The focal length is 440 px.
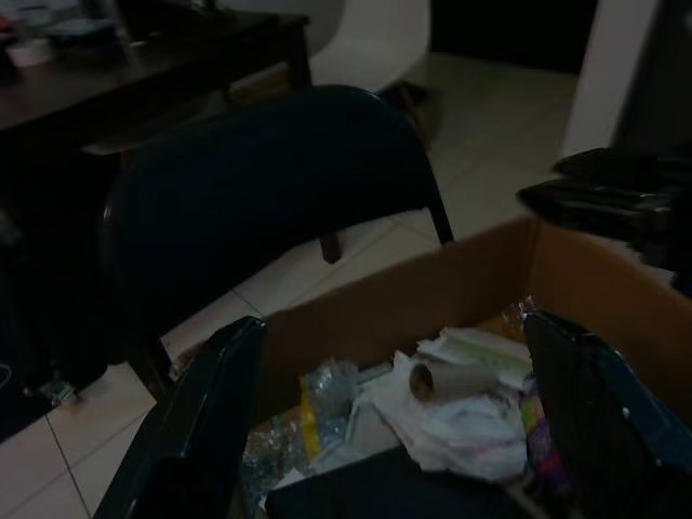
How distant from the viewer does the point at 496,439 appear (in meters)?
0.445

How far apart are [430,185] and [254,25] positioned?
0.580 meters

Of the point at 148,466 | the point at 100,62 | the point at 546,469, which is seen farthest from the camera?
the point at 100,62

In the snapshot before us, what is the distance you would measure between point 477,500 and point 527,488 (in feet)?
0.195

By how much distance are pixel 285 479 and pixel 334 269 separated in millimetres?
935

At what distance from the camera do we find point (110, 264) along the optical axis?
18.59 inches

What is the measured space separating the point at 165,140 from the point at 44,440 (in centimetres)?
93.6

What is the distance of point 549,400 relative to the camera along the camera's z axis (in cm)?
9.8

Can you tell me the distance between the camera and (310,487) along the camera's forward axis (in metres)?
0.396

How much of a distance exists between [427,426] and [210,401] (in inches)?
15.81

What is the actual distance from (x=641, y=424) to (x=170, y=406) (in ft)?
0.248

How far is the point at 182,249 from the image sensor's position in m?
0.503

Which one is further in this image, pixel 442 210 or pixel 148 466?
pixel 442 210

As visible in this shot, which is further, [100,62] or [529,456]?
[100,62]

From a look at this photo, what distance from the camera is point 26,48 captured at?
914mm

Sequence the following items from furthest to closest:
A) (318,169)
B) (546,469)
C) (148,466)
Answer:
(318,169) → (546,469) → (148,466)

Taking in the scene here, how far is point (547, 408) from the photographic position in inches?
3.90

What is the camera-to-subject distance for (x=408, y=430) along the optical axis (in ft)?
1.490

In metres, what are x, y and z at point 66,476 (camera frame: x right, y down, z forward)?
(-0.628, 0.471, 0.969)

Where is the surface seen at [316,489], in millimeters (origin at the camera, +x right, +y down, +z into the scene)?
(-33, 204, 397)

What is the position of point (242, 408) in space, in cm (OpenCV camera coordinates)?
(-2.3, 3.1, 9.2)

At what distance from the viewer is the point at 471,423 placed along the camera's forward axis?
451 mm

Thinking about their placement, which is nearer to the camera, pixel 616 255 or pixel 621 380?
pixel 621 380
